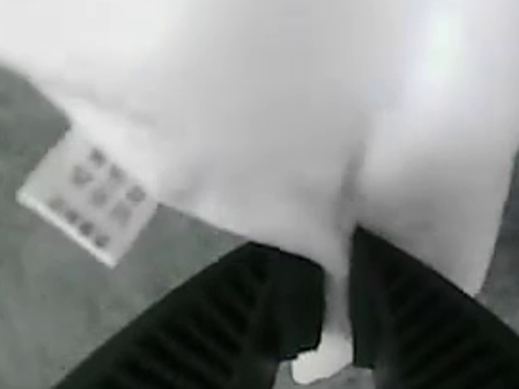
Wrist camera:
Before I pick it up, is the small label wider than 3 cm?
no

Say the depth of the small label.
It's about 13.0 cm away.

